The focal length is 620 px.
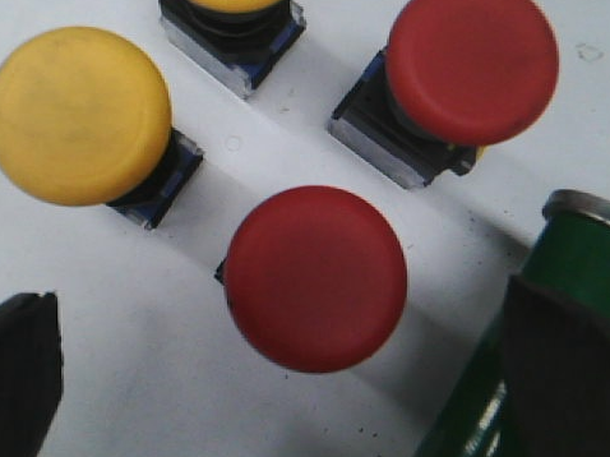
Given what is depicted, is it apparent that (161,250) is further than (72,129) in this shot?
Yes

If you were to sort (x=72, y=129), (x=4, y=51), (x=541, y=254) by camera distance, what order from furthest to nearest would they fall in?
(x=4, y=51) → (x=541, y=254) → (x=72, y=129)

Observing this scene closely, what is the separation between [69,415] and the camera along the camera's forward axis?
19.3cm

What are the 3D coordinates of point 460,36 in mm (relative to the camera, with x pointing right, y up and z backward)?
(34, 42, -137)

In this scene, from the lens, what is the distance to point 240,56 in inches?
6.98

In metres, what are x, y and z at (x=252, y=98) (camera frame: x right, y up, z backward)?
(-0.018, 0.043, -0.206)

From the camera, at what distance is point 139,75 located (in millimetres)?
128

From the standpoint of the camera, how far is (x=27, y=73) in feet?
0.415

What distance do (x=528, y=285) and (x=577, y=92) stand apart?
0.471ft

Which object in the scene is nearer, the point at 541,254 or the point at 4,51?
the point at 541,254

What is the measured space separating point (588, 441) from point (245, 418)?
132mm

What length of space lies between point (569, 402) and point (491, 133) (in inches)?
2.61

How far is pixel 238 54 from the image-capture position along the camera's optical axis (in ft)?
0.577

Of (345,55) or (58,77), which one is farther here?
(345,55)

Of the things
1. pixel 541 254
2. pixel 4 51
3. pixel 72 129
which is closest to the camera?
pixel 72 129

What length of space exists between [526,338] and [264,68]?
12.1 centimetres

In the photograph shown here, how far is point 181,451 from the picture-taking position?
0.196m

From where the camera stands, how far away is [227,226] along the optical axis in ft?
0.665

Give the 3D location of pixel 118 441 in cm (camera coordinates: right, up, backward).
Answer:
(-5.7, -6.4, -19.5)

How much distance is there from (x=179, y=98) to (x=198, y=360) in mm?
85

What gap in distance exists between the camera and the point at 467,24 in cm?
13.7

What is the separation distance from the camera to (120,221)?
0.652 ft

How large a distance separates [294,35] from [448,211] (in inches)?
3.04
